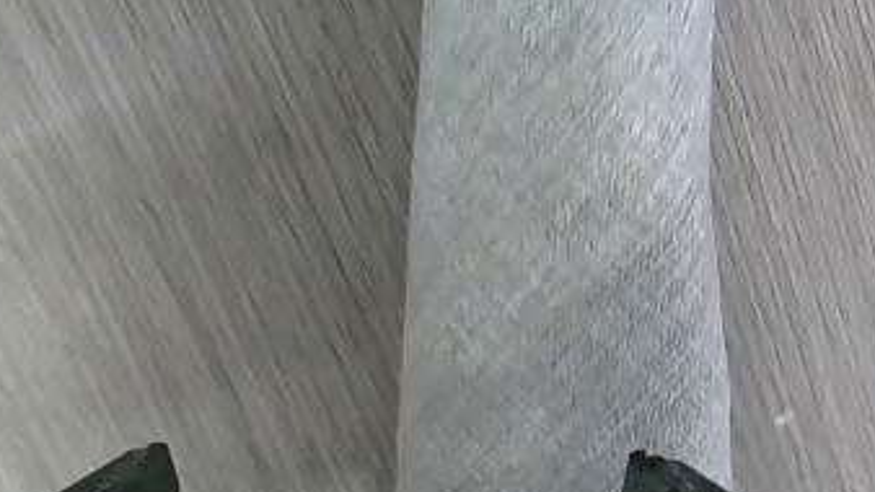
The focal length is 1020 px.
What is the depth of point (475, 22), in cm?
16.4
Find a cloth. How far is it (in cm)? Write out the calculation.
Location: (563, 306)
Opposite edges: (405, 356), (726, 370)
Apparent size = √((726 - 405)² + (370 - 356)²) = 321 px
True size ≈ 5.6 cm
Distance from the camera = focal length · true size / apparent size = 1020 · 5.6 / 321 = 17.8 cm
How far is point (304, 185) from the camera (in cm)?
18.2
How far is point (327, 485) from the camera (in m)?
0.20
